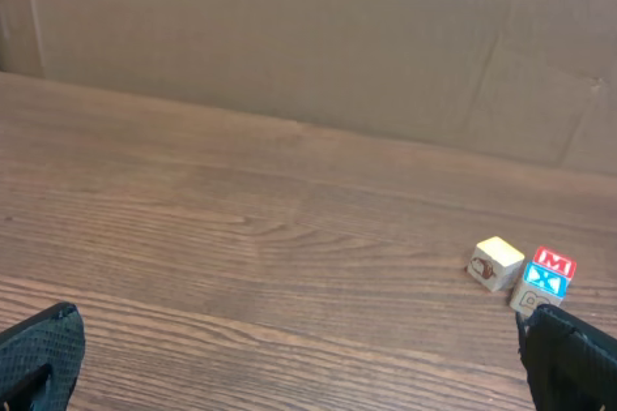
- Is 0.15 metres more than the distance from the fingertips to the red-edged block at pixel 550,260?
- no
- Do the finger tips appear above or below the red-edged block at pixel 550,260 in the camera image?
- below
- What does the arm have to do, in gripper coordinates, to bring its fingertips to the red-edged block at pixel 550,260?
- right 0.213 metres / down 0.147 metres / forward 0.217 metres
